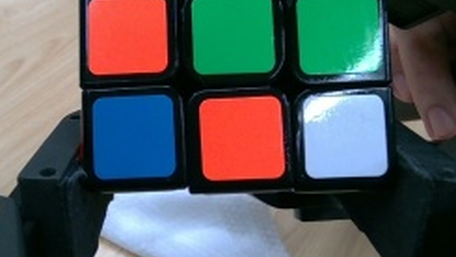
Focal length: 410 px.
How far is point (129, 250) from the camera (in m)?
0.21
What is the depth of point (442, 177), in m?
0.07
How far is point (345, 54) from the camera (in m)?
0.07
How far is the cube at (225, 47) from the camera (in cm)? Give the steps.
Physical span ≈ 5.6 cm
Edge pixels: (81, 50), (387, 45)
Span in the image = √((387 − 81)² + (50 − 45)²) = 306 px
Depth = focal length × physical span ÷ span in the image = 410 × 5.6 ÷ 306 = 7.5 cm
